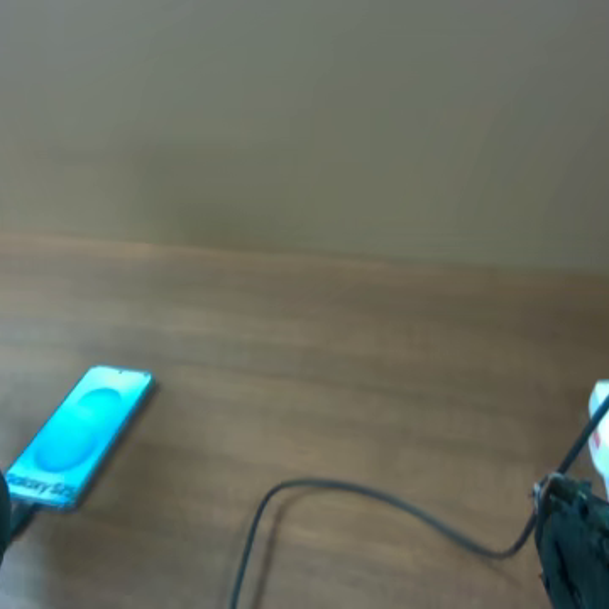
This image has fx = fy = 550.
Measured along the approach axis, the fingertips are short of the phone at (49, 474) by 24.9 cm.
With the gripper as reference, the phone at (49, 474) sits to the left.
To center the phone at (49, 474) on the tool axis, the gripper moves 17.2 cm to the left and 21.8 cm down.
